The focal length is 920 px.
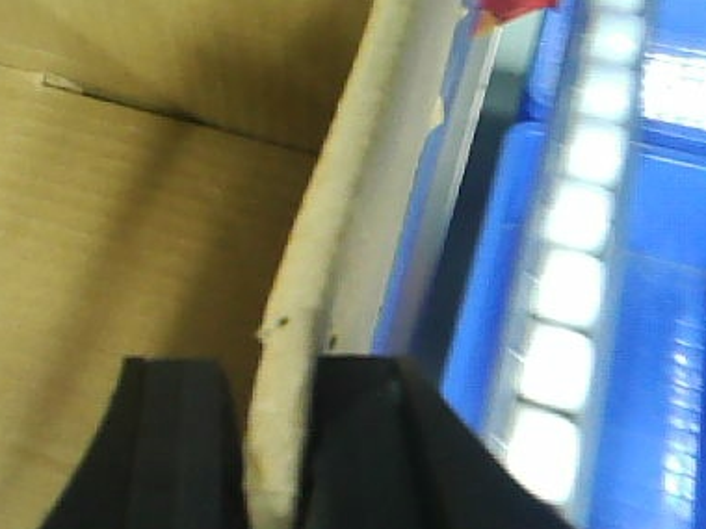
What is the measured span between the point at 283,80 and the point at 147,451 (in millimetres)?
226

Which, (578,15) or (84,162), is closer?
(84,162)

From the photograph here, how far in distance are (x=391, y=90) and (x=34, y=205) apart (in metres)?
0.23

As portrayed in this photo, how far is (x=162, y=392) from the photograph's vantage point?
3.99 inches

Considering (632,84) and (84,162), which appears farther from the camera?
(632,84)

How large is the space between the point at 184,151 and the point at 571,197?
183 millimetres

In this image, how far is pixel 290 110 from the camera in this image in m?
0.32

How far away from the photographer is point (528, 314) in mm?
392

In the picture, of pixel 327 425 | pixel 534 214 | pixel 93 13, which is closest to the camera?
pixel 327 425

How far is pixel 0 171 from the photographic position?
0.33 meters

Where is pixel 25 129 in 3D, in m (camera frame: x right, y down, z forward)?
(-0.125, -0.051, 0.338)

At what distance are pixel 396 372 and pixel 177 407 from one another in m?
0.03

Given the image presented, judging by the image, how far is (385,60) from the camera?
122 mm

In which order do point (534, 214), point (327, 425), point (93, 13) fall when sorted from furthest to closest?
1. point (534, 214)
2. point (93, 13)
3. point (327, 425)

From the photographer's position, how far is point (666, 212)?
34.11 inches

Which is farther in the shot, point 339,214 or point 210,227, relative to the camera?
point 210,227

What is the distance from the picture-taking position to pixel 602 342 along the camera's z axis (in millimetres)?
391

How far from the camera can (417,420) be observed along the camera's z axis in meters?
0.10

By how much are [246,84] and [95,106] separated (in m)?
0.07

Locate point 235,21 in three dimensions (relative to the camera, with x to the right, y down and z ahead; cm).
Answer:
(-3.7, -7.7, 28.3)

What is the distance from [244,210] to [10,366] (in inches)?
3.76

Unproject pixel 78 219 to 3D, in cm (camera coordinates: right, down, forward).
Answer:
(-9.7, -1.5, 32.0)

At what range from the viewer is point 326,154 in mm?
118
